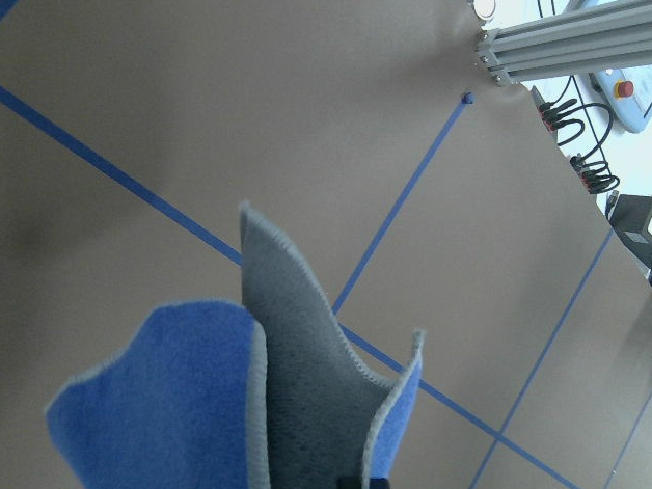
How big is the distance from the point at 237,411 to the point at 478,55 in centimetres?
56.3

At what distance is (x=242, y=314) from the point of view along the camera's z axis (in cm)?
19.0

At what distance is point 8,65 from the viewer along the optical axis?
36.4cm

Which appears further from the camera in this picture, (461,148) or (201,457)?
(461,148)

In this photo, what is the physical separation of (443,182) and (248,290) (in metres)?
0.427

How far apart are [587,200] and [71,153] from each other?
0.728m

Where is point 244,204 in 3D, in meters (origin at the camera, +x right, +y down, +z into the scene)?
(-0.079, -0.039, 0.470)

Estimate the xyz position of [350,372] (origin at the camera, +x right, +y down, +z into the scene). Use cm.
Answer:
(0.9, 4.7, 17.6)

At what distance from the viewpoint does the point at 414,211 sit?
1.940 feet

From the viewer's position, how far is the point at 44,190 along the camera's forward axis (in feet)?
1.277

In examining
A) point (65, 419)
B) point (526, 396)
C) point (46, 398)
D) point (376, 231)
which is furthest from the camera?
point (526, 396)

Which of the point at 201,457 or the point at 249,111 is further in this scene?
the point at 249,111

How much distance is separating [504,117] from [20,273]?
22.77 inches

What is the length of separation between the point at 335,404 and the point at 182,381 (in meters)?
0.063

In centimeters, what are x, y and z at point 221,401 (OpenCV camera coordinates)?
(-3.7, 5.6, 17.3)

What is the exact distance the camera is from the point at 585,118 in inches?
33.87

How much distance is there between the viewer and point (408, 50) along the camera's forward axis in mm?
547

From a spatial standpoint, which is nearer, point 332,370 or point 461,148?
point 332,370

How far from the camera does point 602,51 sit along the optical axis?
0.489 m

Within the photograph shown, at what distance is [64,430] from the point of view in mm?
238

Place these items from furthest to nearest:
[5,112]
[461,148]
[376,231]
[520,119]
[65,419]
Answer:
1. [520,119]
2. [461,148]
3. [376,231]
4. [5,112]
5. [65,419]

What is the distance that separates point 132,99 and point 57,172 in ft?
0.284

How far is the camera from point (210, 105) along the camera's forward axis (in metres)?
0.446
